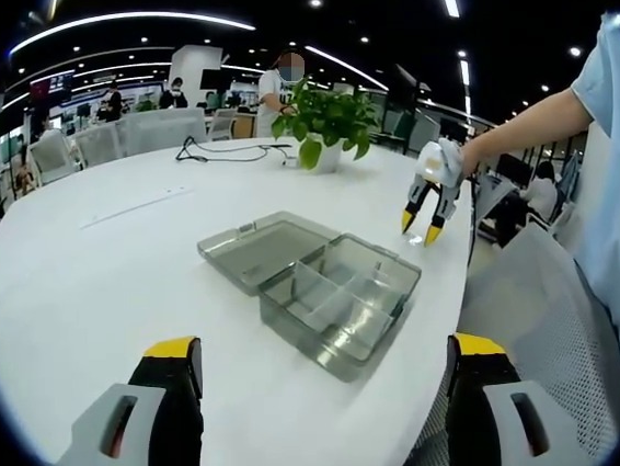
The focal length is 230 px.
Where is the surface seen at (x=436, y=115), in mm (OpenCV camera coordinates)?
(2988, -2847, 4428)

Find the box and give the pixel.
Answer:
(339, 299)

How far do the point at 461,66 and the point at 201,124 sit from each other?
185.75 inches

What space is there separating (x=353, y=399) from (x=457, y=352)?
122mm

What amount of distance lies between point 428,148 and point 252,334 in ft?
1.179

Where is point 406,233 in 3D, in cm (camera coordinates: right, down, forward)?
(20.2, -0.1, 45.3)

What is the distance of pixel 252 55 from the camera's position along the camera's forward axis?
4.141 m

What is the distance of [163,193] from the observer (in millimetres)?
452

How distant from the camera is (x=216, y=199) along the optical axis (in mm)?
459

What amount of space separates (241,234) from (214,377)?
195 millimetres

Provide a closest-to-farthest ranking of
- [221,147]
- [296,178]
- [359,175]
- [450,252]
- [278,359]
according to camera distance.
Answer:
[278,359], [450,252], [296,178], [359,175], [221,147]

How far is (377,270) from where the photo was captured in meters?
0.294

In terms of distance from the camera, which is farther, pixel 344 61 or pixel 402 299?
pixel 344 61

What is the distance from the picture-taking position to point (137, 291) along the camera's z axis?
21.4 cm

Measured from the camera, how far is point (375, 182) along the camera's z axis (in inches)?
29.91

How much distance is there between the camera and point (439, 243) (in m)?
0.434

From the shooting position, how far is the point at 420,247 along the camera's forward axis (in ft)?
1.331

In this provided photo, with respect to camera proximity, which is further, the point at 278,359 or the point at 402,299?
the point at 402,299
